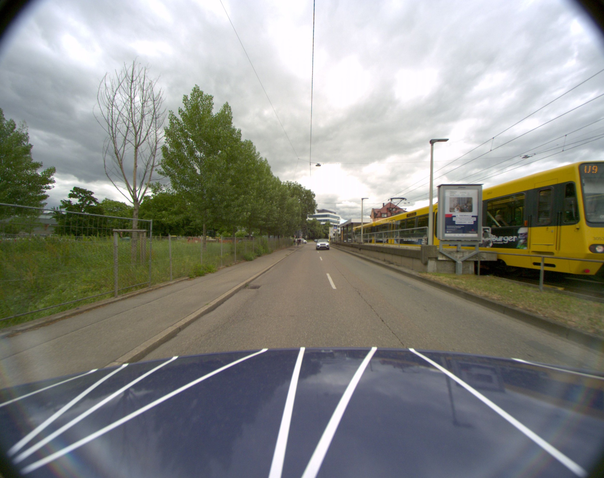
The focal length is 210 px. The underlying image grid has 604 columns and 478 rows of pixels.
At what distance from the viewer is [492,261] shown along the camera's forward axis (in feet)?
25.0

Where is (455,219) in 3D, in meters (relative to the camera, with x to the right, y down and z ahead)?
(5.38, -0.78, 7.47)

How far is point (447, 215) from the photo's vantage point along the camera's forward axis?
7500 millimetres

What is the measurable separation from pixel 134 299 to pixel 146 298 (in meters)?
0.36

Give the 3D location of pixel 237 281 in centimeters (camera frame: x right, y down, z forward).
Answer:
(-260, 160, 839)

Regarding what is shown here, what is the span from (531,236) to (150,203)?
217ft

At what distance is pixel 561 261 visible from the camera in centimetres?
583

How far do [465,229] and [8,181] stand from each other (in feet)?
89.1

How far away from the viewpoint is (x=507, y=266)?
7418mm

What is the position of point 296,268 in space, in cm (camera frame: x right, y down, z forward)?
(-42, 157, 1229)

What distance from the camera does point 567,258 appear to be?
18.6 feet

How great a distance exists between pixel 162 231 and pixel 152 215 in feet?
13.5

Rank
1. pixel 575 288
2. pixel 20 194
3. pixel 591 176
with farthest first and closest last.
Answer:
1. pixel 20 194
2. pixel 575 288
3. pixel 591 176

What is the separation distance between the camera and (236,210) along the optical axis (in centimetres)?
1274

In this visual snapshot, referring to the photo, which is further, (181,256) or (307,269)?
(307,269)

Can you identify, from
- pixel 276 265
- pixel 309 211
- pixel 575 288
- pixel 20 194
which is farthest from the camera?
pixel 309 211

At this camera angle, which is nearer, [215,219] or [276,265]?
[215,219]

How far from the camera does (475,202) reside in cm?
751

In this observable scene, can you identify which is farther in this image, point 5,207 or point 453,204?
point 5,207

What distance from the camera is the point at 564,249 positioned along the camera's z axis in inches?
226

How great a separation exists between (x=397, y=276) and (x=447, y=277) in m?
1.69

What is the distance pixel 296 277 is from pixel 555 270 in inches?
323

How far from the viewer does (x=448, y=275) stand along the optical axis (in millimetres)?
7767
